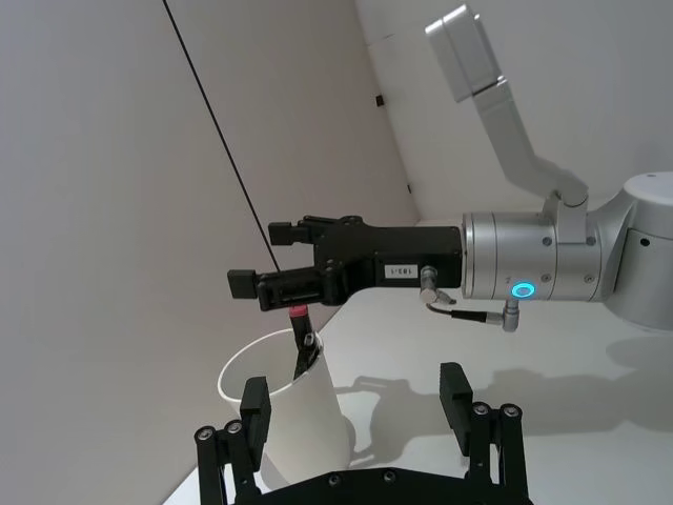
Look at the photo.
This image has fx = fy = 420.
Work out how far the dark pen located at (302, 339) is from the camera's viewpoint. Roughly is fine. 0.30 metres, roughly.
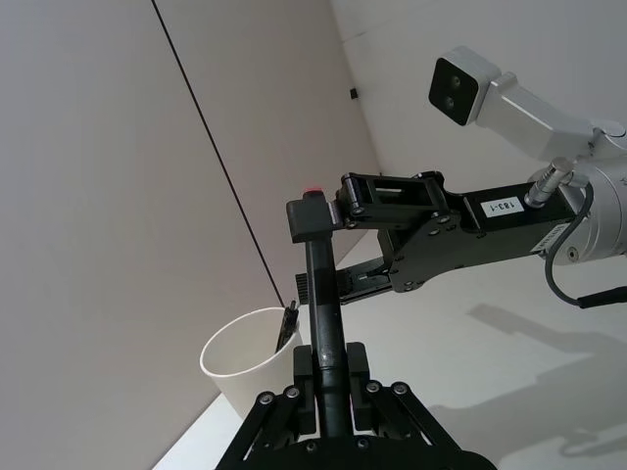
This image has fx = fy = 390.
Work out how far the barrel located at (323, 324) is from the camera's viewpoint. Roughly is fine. 0.17 metres, roughly.
